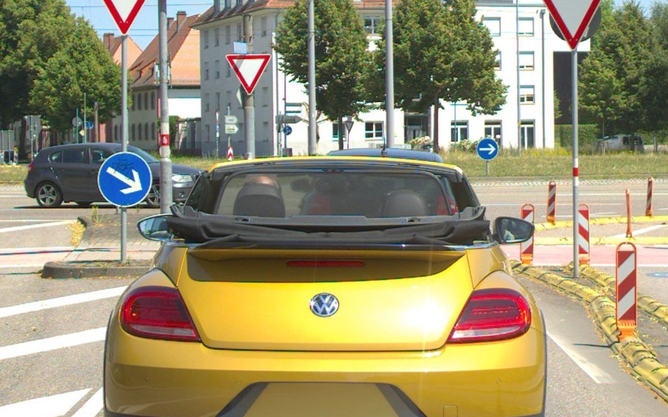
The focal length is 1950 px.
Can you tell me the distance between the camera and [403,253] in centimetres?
762

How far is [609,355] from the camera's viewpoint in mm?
13936

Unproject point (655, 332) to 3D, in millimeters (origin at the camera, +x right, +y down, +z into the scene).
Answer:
(2597, 992, 15671)

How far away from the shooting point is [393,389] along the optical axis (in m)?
7.15

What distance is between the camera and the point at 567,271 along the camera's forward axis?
22317mm

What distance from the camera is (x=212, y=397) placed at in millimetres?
7187

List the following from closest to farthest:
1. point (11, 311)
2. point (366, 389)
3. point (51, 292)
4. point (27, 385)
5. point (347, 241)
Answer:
point (366, 389) → point (347, 241) → point (27, 385) → point (11, 311) → point (51, 292)

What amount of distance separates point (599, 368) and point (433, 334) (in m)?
6.07

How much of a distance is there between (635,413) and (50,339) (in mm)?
5522

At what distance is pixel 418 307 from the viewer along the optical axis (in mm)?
7390

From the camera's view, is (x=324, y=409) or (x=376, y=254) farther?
(x=376, y=254)

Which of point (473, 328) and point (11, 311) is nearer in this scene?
point (473, 328)

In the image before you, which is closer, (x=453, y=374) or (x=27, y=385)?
(x=453, y=374)

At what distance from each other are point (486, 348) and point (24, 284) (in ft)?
44.1

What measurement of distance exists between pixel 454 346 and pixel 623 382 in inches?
211

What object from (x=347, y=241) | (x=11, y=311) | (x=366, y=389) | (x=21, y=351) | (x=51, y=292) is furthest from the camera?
(x=51, y=292)

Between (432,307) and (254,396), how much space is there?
0.77 m

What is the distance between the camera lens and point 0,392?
11.8 meters

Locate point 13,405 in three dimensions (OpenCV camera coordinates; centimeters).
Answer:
(-182, 111, 1119)

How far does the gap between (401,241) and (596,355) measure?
257 inches

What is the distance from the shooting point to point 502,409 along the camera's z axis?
7213 mm

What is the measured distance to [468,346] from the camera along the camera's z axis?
730 centimetres

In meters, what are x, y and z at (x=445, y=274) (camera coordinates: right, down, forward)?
(0.43, 0.25, 7.49)
